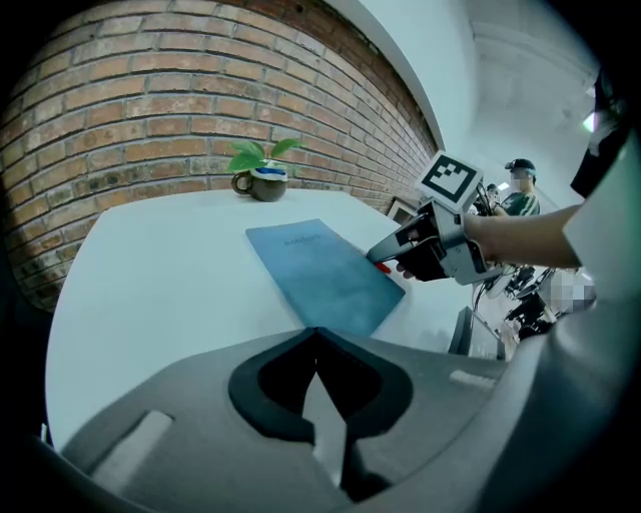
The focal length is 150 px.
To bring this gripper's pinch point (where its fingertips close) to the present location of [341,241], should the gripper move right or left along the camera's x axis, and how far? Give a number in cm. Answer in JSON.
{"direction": "right", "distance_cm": 3.5}

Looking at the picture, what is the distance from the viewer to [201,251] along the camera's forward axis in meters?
0.169

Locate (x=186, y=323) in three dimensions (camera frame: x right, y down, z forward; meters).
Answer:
(-0.115, 0.061, 0.103)

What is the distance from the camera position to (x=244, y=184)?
0.316 m

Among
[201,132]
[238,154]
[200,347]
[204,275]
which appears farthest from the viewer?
[201,132]

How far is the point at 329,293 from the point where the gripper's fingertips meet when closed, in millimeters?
63

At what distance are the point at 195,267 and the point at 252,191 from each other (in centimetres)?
22.9

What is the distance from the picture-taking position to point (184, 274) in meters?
0.138

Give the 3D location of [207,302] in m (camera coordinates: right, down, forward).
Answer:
(-0.106, 0.047, 0.126)

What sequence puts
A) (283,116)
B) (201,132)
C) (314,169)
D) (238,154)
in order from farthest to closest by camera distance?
(314,169)
(283,116)
(201,132)
(238,154)

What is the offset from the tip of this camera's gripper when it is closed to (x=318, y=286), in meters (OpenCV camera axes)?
(-0.006, -0.015, 0.067)

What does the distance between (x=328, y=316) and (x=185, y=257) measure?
0.185 metres

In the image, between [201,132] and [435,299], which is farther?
[201,132]

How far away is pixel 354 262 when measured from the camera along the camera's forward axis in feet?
0.757

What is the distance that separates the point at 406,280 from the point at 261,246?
9.88 inches

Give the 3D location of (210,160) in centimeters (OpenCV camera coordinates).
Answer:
(-31.2, -27.5, 35.0)

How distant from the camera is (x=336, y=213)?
0.401m

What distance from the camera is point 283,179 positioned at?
1.073 ft

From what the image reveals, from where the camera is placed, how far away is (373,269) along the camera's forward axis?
0.228 meters

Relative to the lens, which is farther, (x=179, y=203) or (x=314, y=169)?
(x=314, y=169)

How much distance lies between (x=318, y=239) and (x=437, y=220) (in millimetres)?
173

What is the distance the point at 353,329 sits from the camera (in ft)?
0.464

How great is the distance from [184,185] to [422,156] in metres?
1.798

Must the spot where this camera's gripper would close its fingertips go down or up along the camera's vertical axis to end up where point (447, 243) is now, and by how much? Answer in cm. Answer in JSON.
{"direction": "up", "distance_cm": 6.5}

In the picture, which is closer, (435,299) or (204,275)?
(204,275)

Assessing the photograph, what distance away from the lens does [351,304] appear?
167mm

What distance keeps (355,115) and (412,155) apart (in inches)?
33.09
